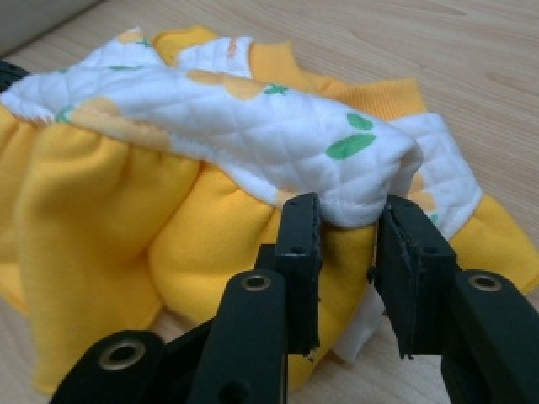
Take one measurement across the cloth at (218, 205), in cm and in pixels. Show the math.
Physical size ~ 18.8 cm
Opposite edges: (1, 295), (437, 115)
Apparent size = sqrt((437 - 1)**2 + (295 - 115)**2) = 472 px
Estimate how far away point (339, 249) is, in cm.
9.9
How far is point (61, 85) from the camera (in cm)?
14.6
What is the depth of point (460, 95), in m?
0.197
